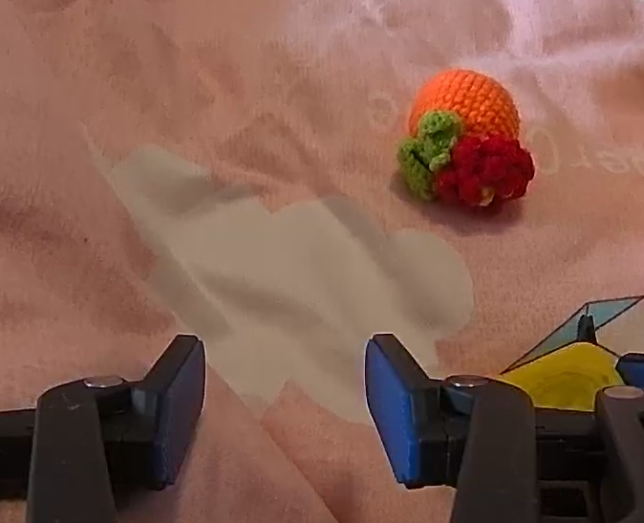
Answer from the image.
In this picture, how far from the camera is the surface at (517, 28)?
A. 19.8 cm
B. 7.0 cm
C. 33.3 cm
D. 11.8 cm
C
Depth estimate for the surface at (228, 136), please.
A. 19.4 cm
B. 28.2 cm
B
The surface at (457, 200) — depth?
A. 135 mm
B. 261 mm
B
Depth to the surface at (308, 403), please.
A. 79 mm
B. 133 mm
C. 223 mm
C
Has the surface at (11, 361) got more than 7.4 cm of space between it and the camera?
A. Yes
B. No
A
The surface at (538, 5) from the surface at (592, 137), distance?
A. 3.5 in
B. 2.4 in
A
